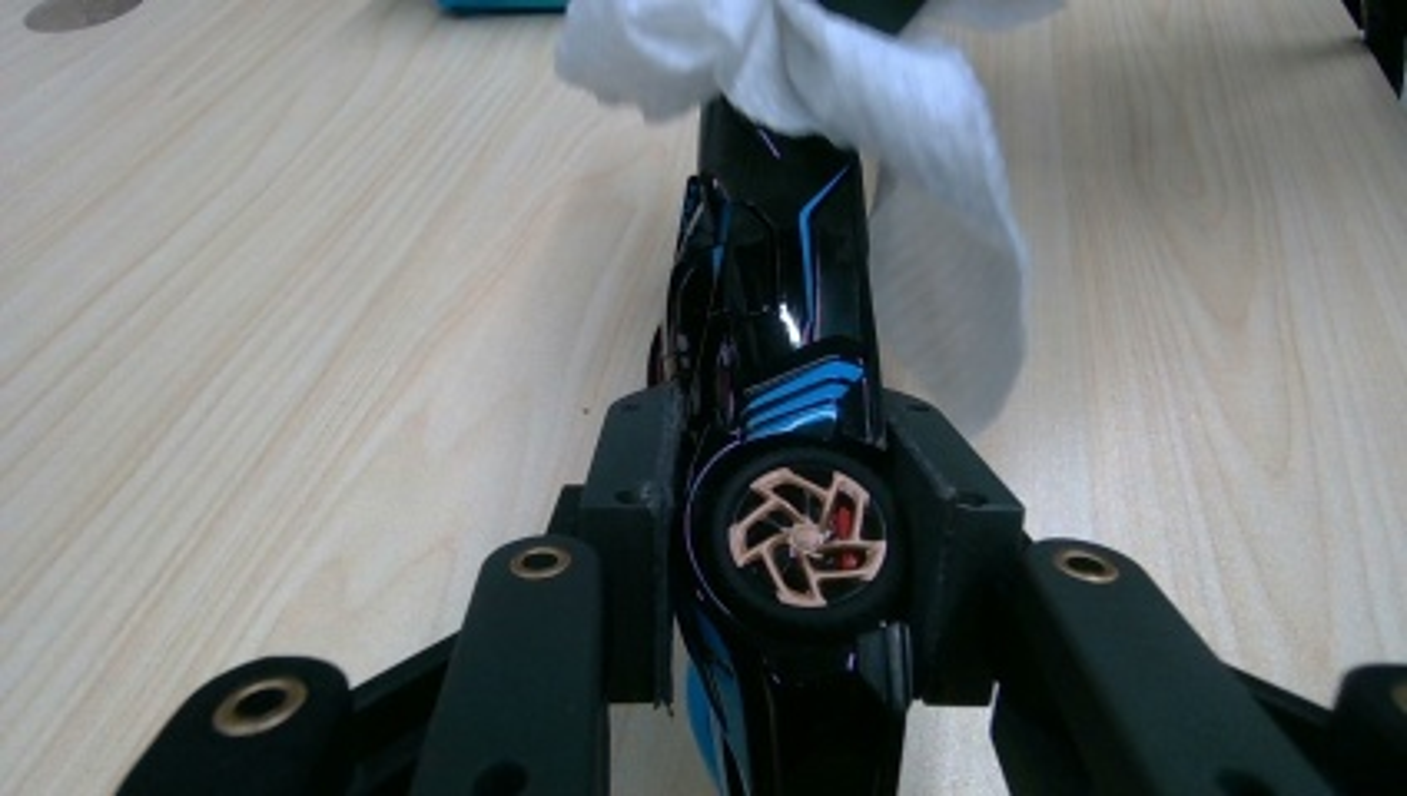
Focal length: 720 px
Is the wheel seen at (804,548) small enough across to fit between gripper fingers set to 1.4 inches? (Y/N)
Y.
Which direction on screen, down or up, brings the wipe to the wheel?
Down.
